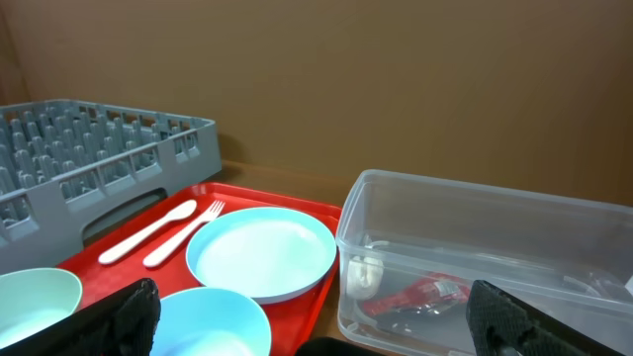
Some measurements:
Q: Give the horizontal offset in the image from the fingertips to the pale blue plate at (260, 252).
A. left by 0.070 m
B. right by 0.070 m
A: A. left by 0.070 m
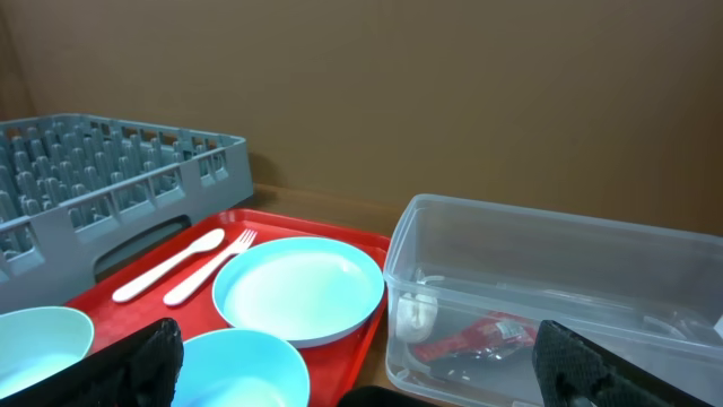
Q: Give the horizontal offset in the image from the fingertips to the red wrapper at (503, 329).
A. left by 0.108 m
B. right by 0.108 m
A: B. right by 0.108 m
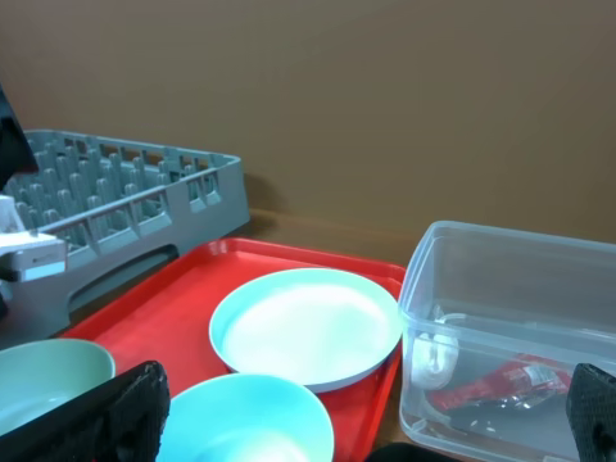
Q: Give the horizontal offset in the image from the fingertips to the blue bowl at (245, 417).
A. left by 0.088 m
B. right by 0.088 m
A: A. left by 0.088 m
